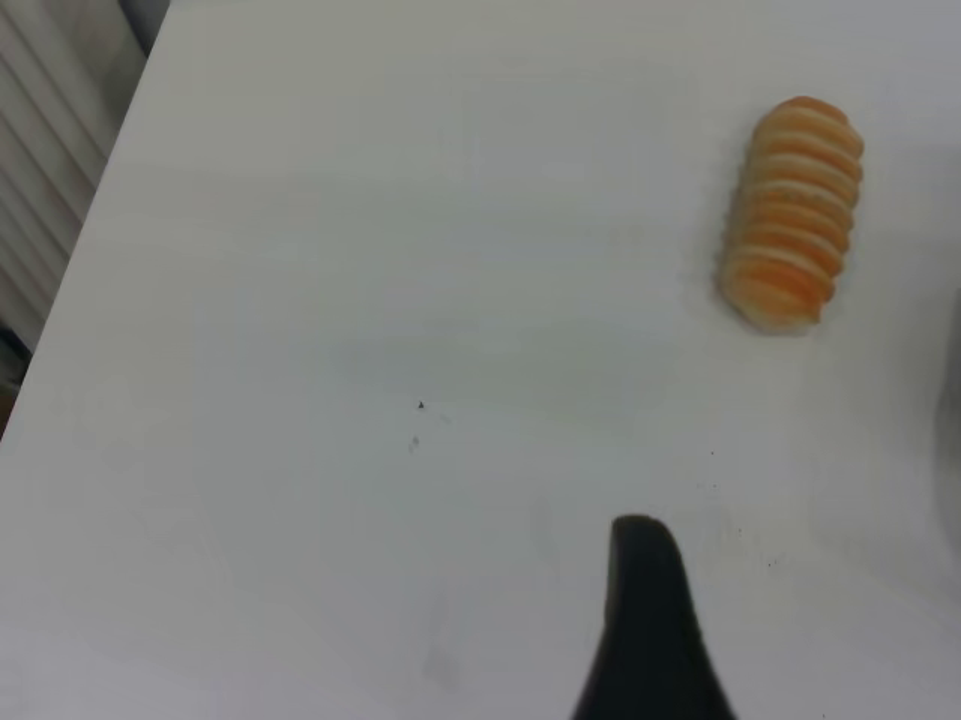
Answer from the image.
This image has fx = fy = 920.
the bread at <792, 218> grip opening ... 6 centimeters.
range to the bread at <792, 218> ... 49 centimeters.
